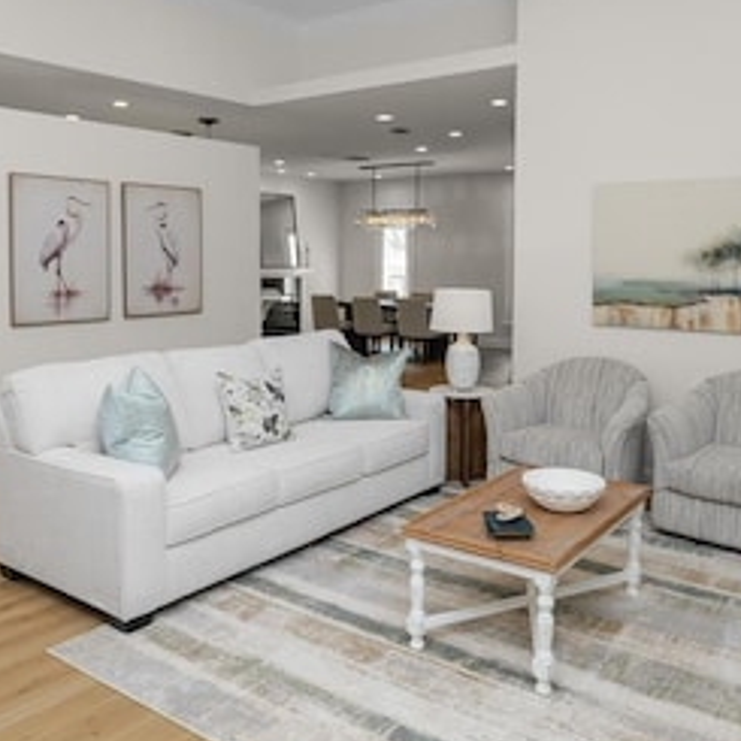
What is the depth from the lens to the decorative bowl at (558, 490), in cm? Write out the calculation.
Edges: (520, 480), (607, 486)
Actual size parallel to the image plane ≈ 32.7 cm
Size in the image = √((607 − 520)² + (486 − 480)²) = 87 px
Focal length ≈ 820 px
Distance from the camera = focal length × actual size / size in the image = 820 × 32.7 / 87 = 308.2 cm
